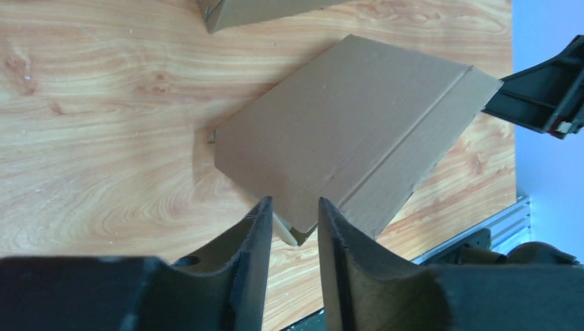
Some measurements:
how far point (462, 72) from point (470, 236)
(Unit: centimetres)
roughly 40 cm
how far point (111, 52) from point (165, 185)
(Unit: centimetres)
roughly 12 cm
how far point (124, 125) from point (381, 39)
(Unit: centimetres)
roughly 33 cm
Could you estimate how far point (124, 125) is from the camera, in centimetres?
roughly 24 cm
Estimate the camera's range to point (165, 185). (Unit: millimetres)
roughly 261 mm
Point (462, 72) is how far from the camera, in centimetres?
roughly 25 cm
